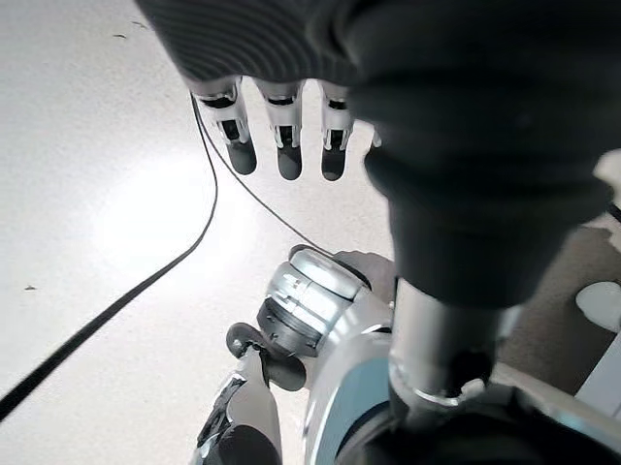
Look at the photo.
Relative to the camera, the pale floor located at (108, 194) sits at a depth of 63.9 centimetres.
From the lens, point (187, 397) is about 65.6 centimetres away.
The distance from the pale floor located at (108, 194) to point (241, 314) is 37.8 centimetres.
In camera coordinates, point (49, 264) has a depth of 64.5 centimetres.
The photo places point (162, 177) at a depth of 63.8 centimetres.
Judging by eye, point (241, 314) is 65.4 centimetres from the camera.
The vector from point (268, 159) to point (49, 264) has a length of 51.8 centimetres.
